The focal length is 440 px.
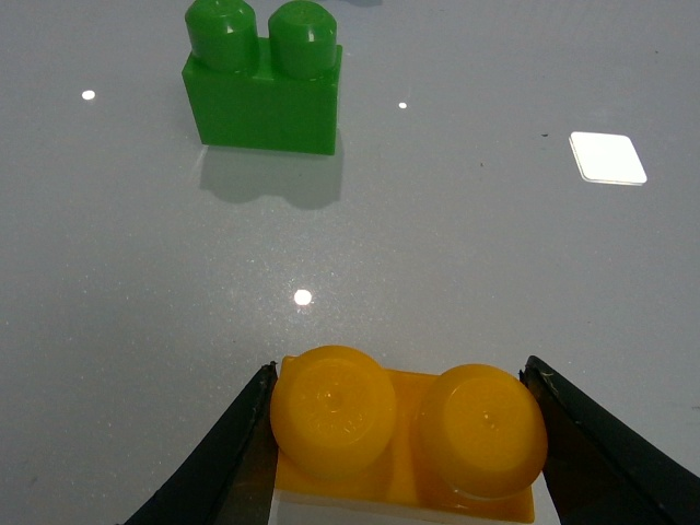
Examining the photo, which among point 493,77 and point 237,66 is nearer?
point 237,66

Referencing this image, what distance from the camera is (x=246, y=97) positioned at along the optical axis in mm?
183

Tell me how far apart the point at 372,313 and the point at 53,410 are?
0.114 meters

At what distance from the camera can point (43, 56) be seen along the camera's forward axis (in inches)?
9.50

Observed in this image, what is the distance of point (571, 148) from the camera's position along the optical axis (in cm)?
23.0

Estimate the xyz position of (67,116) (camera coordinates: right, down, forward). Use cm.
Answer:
(-14.1, -7.6, 21.6)

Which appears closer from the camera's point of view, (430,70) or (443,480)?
(443,480)

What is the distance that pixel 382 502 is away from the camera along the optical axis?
86 millimetres

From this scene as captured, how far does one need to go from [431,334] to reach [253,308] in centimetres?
6.9

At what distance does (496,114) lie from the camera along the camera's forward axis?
0.241m

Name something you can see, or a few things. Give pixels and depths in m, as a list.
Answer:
- yellow block (407, 428): 0.091 m

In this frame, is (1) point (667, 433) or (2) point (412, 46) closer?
(1) point (667, 433)

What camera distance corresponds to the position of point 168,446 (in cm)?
14.0

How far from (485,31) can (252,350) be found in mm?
262

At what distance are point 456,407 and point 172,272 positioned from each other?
0.130 meters

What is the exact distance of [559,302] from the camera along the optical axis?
0.177m

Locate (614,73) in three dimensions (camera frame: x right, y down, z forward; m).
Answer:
(0.167, -0.123, 0.273)

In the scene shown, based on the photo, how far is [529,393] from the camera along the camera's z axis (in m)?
0.089
